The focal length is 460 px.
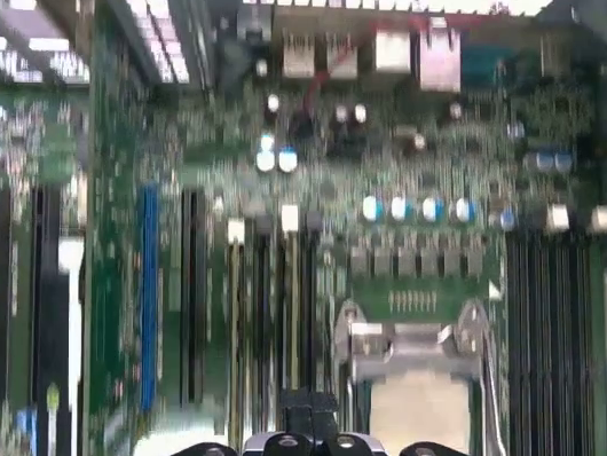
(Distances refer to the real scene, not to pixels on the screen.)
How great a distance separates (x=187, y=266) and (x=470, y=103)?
146 mm

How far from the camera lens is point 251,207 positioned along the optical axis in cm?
19.4

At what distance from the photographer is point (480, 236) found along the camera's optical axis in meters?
0.207

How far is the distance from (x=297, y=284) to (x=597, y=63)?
172mm

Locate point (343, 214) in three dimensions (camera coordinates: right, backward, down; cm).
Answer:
(1.7, -20.0, -0.6)

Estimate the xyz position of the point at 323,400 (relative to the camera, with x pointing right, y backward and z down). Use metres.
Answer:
(0.007, -0.152, 0.058)

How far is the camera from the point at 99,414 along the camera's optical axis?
0.124 m

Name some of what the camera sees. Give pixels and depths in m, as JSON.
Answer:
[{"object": "socket", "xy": [411, 384], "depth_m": 0.193}]

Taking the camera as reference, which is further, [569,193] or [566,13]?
[569,193]

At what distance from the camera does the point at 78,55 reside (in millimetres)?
163

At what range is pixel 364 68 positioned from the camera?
187mm

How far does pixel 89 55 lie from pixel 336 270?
124 millimetres

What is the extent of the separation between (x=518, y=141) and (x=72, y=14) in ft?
0.613

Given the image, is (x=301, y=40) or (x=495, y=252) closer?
(x=301, y=40)

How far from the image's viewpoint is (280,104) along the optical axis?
0.198 metres

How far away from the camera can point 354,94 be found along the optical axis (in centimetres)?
20.1

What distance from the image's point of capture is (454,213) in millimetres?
205

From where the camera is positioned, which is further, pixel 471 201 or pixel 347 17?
pixel 471 201
